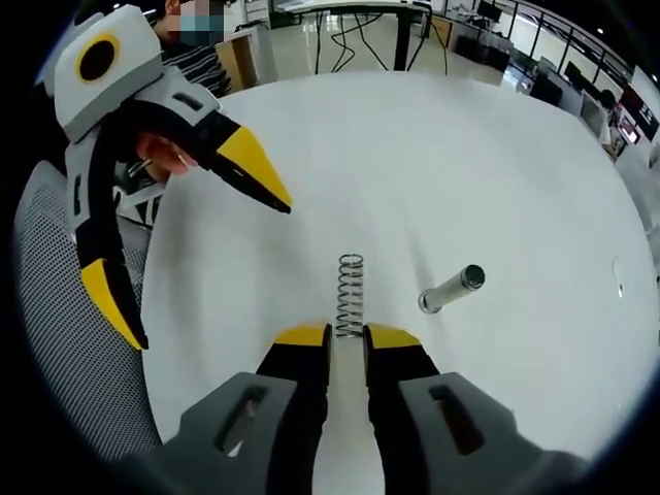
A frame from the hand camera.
1. Give a pixel on the thin coiled steel spring, and its distance along the optical axis in cm. Don't guess: give n/a if it isn't shown.
[351, 294], 14 cm
